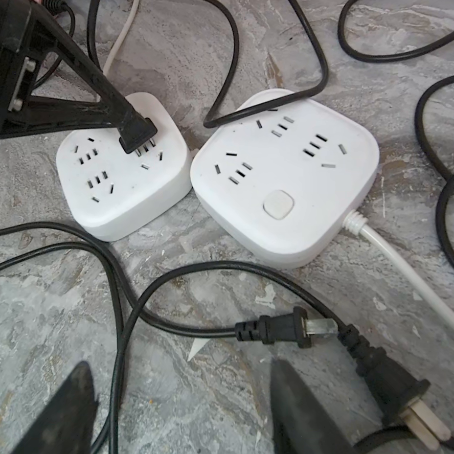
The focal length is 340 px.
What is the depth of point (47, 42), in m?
0.173
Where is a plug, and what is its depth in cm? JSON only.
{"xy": [291, 326], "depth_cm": 17.9}
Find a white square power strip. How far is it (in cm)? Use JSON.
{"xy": [284, 169], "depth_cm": 21.6}
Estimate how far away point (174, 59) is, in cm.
34.3
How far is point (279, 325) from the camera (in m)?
0.183
